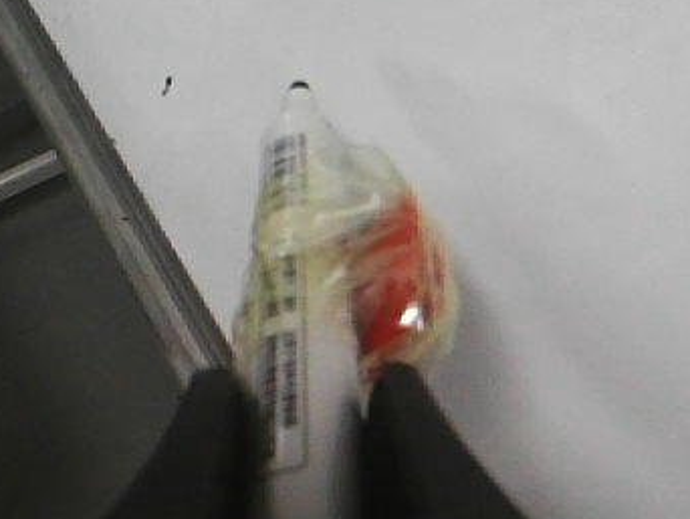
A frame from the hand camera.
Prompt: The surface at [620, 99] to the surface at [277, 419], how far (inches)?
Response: 4.2 in

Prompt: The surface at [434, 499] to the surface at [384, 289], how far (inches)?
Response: 2.0 in

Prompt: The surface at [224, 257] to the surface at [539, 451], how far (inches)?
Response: 4.0 in

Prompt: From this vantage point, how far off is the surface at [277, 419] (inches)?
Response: 4.2 in

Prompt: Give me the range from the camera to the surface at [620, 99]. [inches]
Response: 7.2 in

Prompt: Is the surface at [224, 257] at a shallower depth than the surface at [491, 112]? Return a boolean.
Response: False

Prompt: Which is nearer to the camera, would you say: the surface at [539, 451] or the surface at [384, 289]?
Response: The surface at [384, 289]

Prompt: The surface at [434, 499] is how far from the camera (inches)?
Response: 3.3 in

